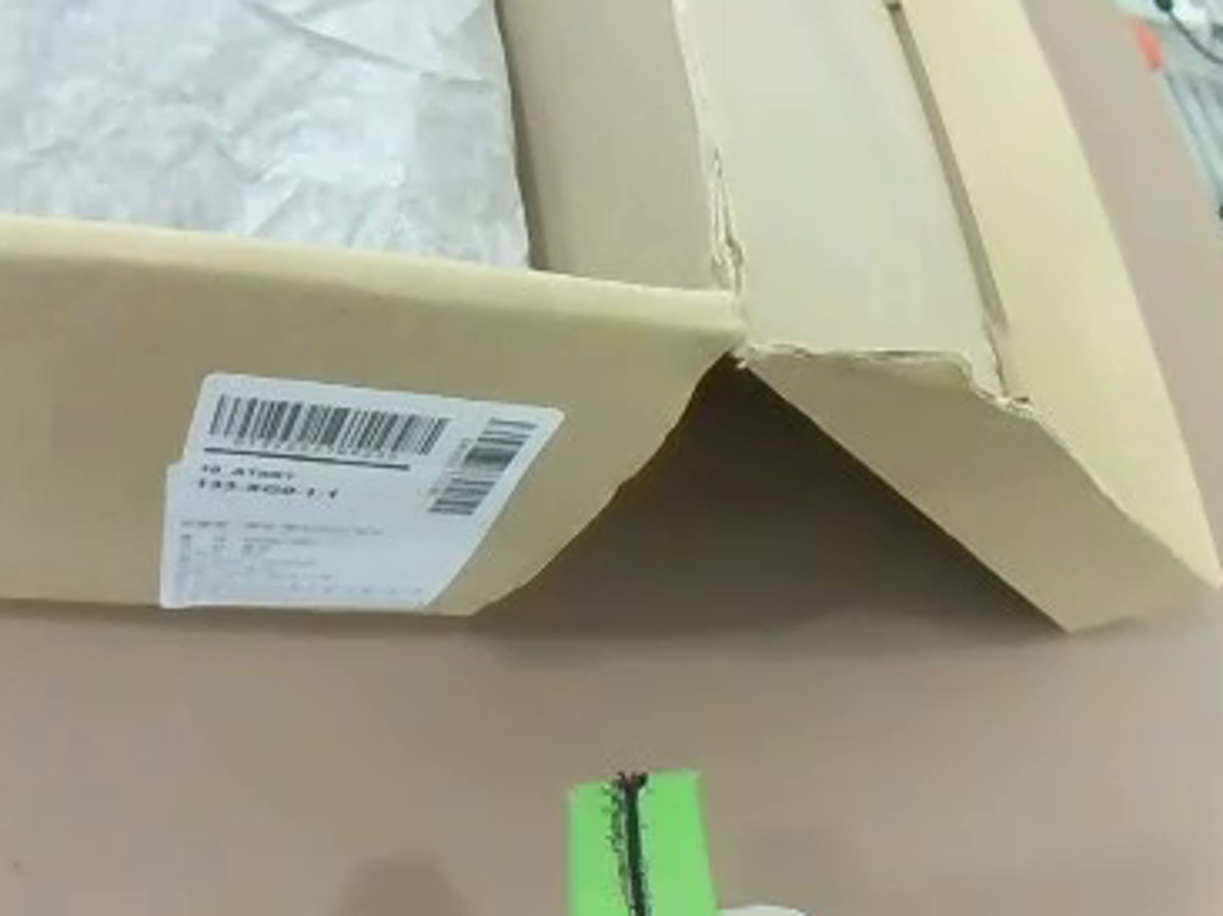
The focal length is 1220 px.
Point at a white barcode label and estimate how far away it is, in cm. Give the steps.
Location: (329, 496)
Opposite edges: (167, 488), (496, 515)
Apparent size = √((496 − 167)² + (515 − 488)²) = 330 px
True size ≈ 5.1 cm
Distance from the camera = focal length × true size ÷ apparent size = 1220 × 5.1 ÷ 330 = 18.9 cm
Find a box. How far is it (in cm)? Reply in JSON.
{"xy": [669, 1], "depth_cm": 18.1}
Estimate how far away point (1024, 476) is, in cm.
19.7
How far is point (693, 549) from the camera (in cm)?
28.3
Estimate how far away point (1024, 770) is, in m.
0.29
